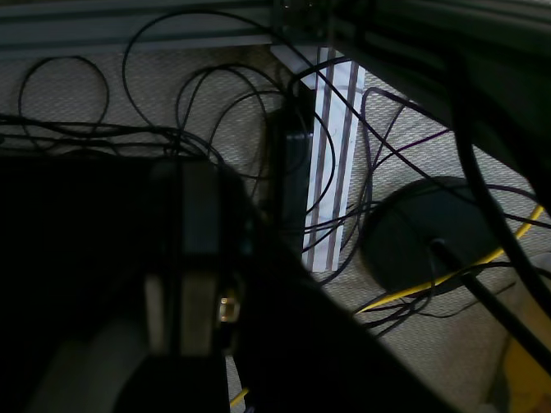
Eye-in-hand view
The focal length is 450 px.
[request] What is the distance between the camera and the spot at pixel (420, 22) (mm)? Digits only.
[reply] 322
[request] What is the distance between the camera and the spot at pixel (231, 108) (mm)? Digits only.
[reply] 649
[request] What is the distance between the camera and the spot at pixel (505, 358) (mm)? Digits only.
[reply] 928
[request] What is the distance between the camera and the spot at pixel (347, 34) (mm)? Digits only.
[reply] 443
